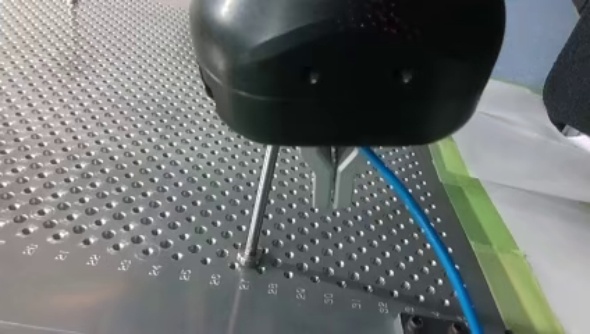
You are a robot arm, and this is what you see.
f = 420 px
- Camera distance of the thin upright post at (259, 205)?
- About 0.279 metres from the camera.
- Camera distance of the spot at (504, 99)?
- About 0.784 metres from the camera.
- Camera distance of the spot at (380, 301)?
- About 0.305 metres from the camera.
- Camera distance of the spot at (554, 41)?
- About 1.005 metres from the camera.
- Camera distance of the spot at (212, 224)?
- About 0.331 metres from the camera.
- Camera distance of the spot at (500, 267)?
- About 0.367 metres from the camera.
